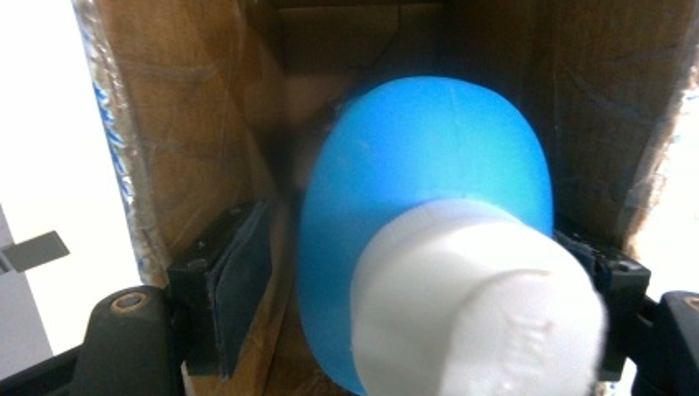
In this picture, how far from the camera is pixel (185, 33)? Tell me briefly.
Approximately 84 millimeters.
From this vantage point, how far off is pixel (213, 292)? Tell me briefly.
64 millimeters, roughly.
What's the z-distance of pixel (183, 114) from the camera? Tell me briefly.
Looks like 84 millimeters.
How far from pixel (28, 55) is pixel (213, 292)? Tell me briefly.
About 259 millimeters apart.
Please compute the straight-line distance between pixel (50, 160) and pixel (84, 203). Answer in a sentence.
I get 35 millimeters.
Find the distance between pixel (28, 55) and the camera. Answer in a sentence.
It's about 222 millimeters away.
